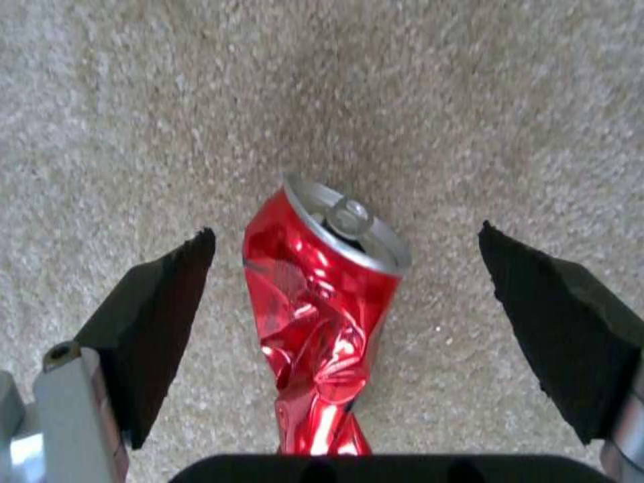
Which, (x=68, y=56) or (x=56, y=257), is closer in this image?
(x=68, y=56)

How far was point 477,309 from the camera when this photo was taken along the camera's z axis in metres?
0.175

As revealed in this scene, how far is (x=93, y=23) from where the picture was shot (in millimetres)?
131

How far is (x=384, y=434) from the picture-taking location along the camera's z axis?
8.14 inches

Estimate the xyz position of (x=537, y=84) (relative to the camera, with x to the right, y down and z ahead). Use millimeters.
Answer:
(91, -50, 137)

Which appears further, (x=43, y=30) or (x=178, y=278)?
(x=43, y=30)

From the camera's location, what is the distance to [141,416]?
79mm

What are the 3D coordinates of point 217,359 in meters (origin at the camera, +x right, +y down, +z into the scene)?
(-0.061, 0.051, 0.188)

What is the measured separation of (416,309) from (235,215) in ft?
0.330

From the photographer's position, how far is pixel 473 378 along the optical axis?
7.50 inches

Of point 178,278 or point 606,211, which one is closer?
point 178,278

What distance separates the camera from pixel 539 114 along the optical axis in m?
0.141

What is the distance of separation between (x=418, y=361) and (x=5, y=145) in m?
0.218

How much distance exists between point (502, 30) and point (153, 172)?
0.157 metres

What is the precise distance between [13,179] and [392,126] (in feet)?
0.576

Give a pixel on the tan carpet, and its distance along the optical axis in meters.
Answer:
[469, 100], 0.139 meters

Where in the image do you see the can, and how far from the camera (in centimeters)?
[323,323], 11.5 centimeters

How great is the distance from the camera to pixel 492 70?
0.135 m

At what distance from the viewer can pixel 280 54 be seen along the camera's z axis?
0.134m
